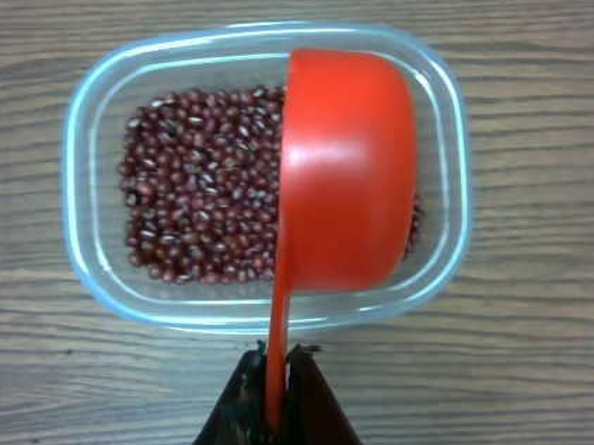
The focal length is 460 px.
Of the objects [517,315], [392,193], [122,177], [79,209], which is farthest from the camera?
[517,315]

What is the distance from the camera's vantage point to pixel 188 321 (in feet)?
0.574

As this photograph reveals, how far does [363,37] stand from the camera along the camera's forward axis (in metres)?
0.175

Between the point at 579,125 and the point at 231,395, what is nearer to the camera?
the point at 231,395

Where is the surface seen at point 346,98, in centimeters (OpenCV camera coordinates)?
(1.0, -2.6, 9.5)

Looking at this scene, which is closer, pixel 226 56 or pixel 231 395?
pixel 231 395

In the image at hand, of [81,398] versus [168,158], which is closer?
[168,158]

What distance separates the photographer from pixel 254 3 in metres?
0.249

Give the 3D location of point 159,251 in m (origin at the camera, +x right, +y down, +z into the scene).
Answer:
(-0.063, 0.013, 0.207)

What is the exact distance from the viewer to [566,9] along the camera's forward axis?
0.247 metres

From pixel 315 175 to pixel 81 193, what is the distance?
0.123m

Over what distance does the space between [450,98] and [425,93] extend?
13 mm

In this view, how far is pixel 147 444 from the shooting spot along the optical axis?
245 mm

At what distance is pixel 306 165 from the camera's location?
92 millimetres

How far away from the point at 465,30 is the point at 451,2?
0.057ft

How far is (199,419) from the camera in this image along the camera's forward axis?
245 mm

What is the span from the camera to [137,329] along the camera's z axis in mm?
247

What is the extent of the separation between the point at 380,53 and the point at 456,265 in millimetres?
88

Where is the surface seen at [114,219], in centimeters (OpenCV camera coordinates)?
(-8.0, -0.2, 19.7)

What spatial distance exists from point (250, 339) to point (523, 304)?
146 mm

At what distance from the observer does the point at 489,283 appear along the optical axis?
244 mm

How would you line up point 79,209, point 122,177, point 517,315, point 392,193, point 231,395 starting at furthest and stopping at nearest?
1. point 517,315
2. point 122,177
3. point 79,209
4. point 392,193
5. point 231,395

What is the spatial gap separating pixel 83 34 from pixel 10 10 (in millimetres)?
46
